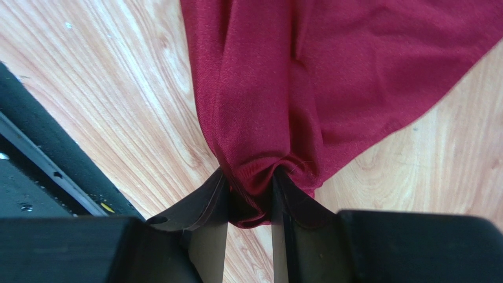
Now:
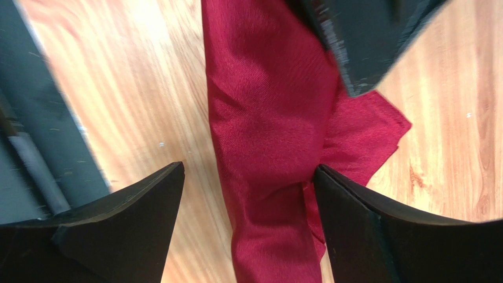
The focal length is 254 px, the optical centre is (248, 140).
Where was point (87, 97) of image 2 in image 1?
out of view
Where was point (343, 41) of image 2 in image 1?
moved
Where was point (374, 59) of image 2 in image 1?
moved
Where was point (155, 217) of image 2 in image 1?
on the gripper
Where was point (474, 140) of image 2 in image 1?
out of view
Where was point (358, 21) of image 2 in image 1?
out of view
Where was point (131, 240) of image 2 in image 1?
on the gripper
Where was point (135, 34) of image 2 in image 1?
out of view
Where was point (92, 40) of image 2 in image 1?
out of view
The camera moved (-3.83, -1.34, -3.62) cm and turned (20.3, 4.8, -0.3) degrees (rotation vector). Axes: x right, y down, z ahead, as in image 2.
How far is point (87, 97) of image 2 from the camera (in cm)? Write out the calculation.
In image 1: out of view, so can't triangulate
Depth ~ 13.9 cm
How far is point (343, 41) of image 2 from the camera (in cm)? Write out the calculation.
In image 1: it moved, so can't triangulate
Depth ~ 9.4 cm
